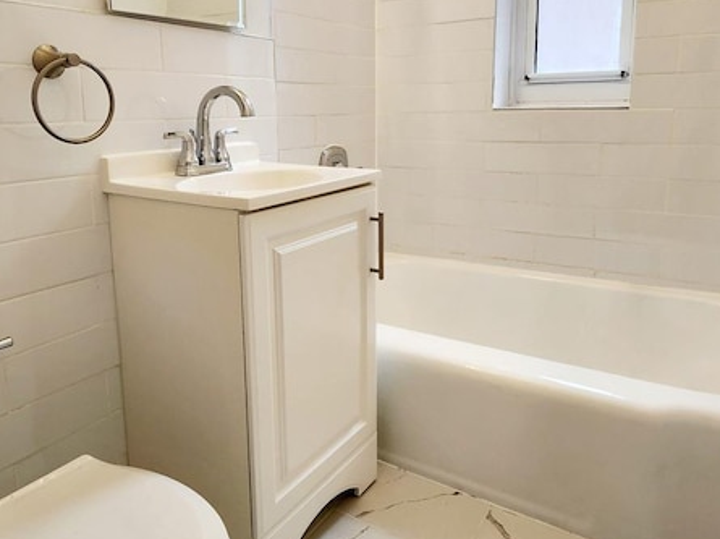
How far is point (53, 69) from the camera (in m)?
1.062
